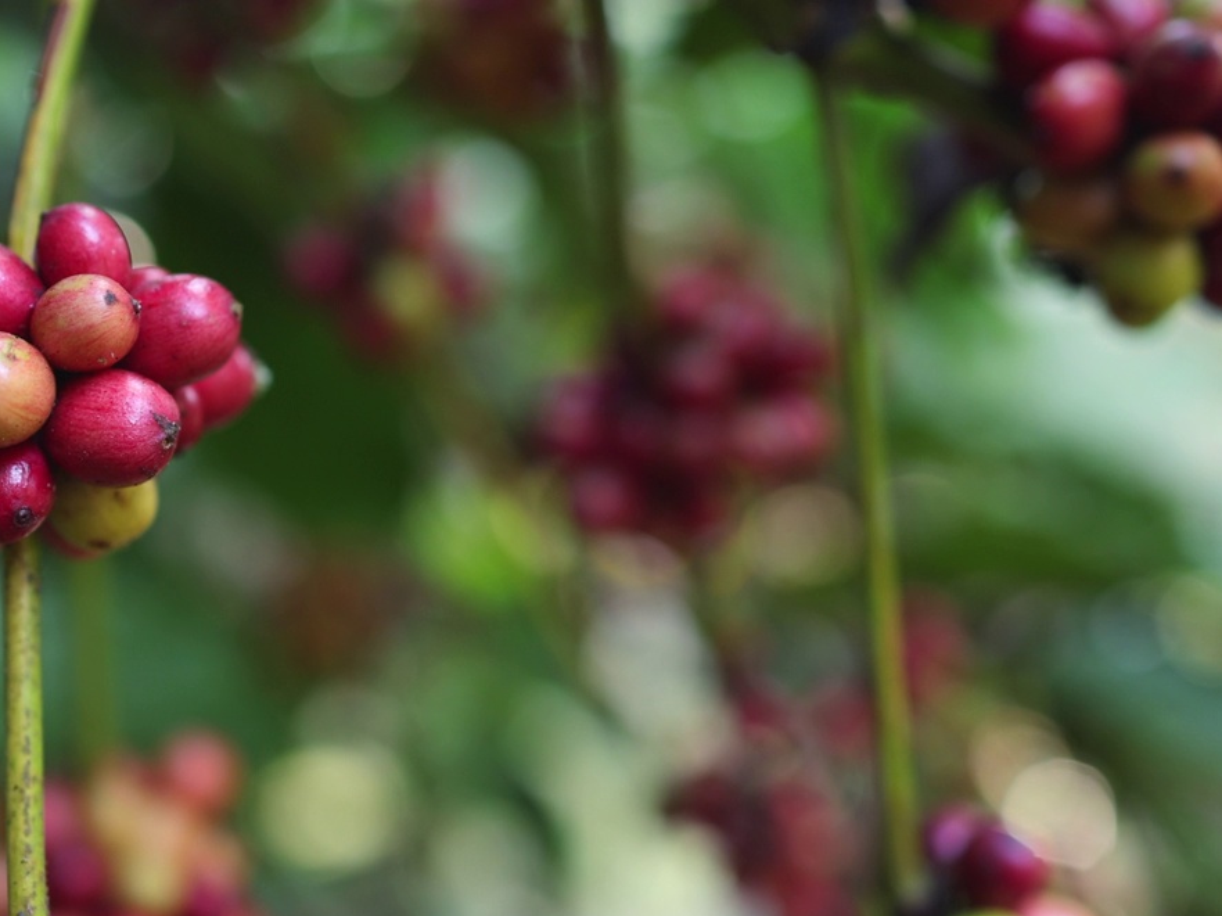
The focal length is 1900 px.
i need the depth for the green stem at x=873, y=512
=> It's roughly 24.4 cm from the lens.
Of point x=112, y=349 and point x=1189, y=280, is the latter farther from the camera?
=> yes
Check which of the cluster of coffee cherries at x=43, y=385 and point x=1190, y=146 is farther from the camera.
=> Point x=1190, y=146, I'd say.
